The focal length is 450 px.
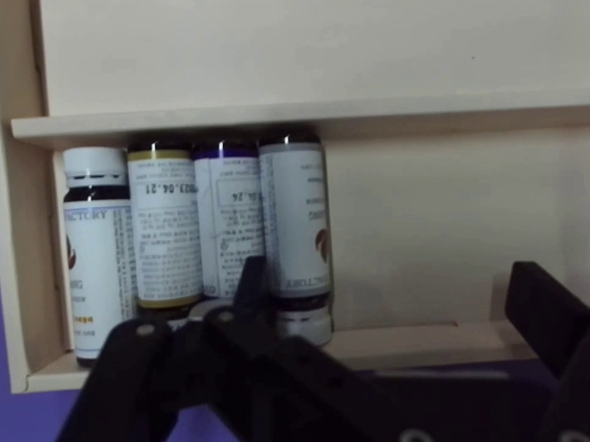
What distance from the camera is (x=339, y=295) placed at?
18.5cm

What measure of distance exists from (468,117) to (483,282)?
0.226ft

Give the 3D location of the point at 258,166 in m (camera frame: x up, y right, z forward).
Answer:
(0.020, -0.013, 0.166)

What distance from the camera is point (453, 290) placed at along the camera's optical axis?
0.610 ft

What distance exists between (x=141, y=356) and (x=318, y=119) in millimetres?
98

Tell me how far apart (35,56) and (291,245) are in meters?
0.124

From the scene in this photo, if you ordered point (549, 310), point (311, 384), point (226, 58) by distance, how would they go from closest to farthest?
point (311, 384) < point (549, 310) < point (226, 58)

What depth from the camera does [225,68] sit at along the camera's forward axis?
18.1cm

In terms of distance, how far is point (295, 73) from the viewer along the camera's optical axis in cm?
18.1

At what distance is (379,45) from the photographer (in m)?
0.182

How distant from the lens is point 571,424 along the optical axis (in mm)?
71

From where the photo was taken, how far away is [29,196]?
16.5 centimetres

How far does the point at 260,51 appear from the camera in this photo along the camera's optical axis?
18.1 centimetres

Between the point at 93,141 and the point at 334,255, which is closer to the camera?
the point at 93,141

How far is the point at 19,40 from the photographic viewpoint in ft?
0.552

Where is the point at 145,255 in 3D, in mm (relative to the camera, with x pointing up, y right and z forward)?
(-12, -53, 160)

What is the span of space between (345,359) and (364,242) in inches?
1.87

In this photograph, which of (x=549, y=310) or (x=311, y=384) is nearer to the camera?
(x=311, y=384)

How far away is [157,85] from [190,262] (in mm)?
73

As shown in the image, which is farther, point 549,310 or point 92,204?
point 92,204

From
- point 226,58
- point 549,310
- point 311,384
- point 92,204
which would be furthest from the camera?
point 226,58

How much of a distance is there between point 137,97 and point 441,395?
0.504 ft

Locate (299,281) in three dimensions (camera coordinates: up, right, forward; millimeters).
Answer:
(-22, 2, 162)
